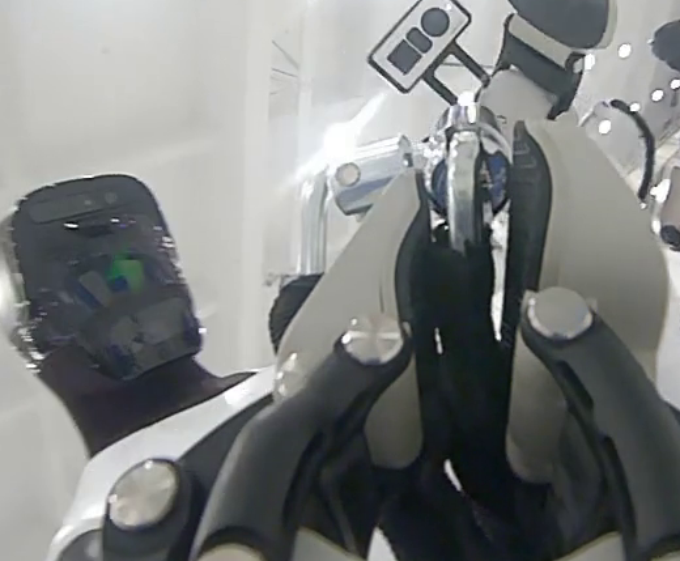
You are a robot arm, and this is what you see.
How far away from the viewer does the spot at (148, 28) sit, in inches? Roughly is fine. About 139 in.
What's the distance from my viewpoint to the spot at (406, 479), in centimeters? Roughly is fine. That's 10 cm.
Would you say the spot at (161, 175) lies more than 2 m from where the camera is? Yes
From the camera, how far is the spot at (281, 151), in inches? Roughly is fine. I'd estimate 177 in.
